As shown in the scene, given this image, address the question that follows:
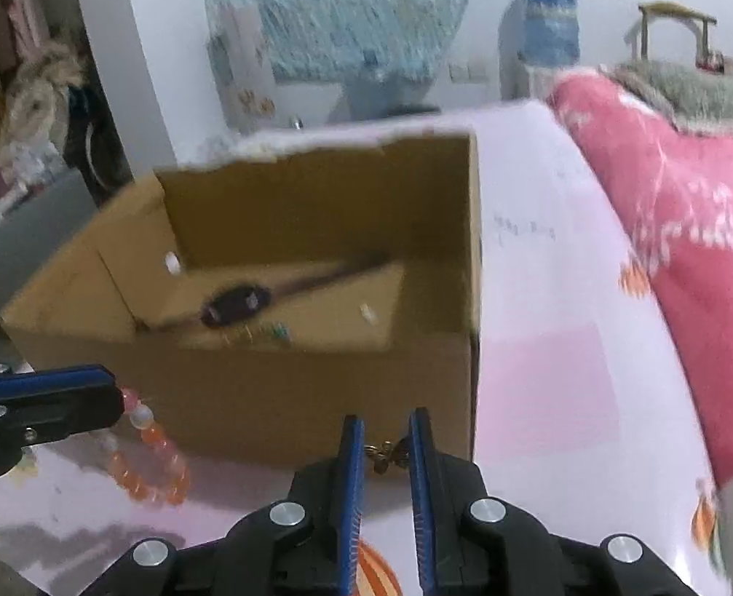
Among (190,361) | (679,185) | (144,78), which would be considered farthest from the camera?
(144,78)

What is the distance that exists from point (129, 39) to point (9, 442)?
1887 mm

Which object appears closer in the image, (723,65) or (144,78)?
(723,65)

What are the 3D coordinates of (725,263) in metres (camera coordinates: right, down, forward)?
(0.273, -0.031, 0.261)

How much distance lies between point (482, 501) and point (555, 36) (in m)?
1.938

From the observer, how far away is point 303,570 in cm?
6.7

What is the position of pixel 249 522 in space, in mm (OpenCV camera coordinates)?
(-22, 42, 74)

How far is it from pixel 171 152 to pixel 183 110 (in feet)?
0.689

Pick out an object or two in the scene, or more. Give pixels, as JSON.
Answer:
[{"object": "pink bead bracelet", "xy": [146, 456]}, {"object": "earring", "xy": [387, 456]}]

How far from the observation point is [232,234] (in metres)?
0.411

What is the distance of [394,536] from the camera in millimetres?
205

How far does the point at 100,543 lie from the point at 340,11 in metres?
2.131

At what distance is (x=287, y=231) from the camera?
1.309 feet

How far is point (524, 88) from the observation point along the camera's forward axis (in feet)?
5.640

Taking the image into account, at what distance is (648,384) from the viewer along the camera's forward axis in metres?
0.225

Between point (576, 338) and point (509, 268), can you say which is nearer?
point (576, 338)

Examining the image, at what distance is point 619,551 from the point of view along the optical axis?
0.200 feet

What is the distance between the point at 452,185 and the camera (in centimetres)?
34.0
